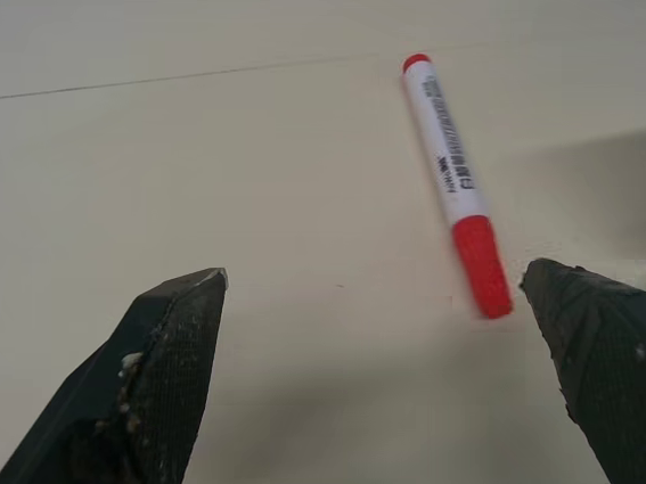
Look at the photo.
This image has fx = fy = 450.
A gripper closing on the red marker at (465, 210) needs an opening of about 1.3 centimeters.
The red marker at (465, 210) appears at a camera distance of 15.9 centimeters.
